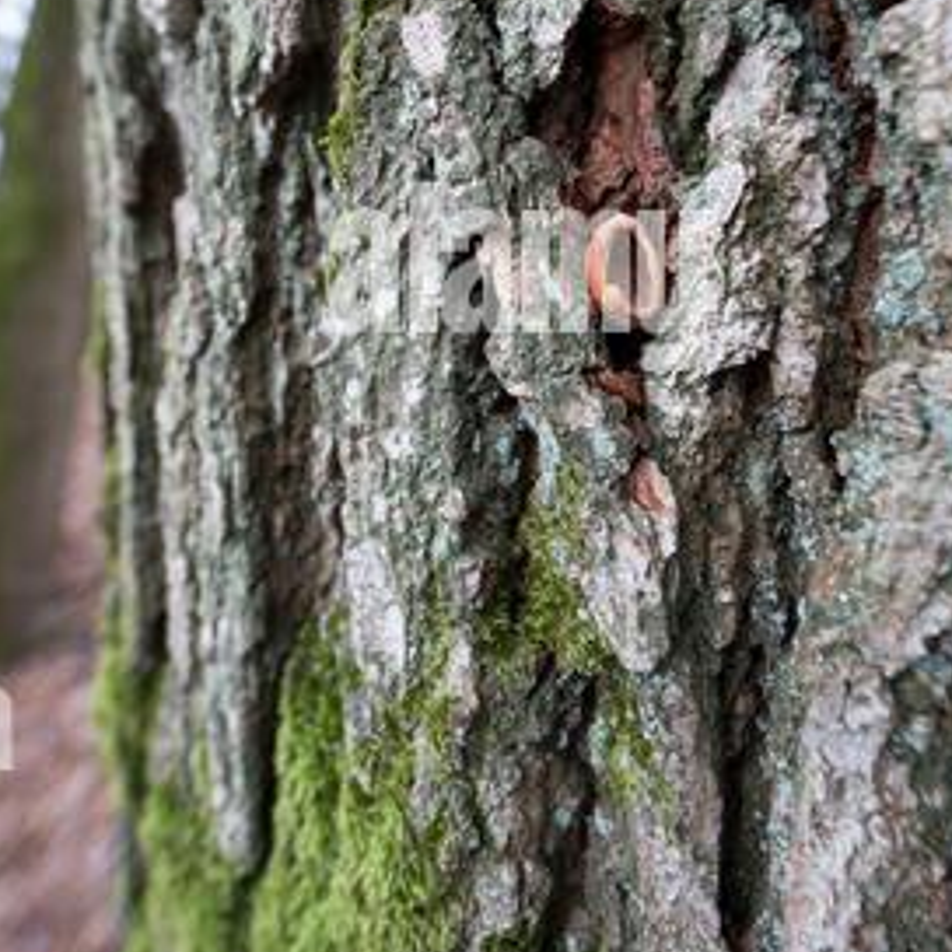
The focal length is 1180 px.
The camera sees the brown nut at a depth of 0.202 meters.
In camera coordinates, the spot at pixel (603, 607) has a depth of 0.202 meters.
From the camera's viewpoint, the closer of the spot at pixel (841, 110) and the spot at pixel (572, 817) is the spot at pixel (841, 110).
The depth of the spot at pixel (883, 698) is 0.183 meters.
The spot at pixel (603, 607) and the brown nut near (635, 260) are 0.059 meters apart.
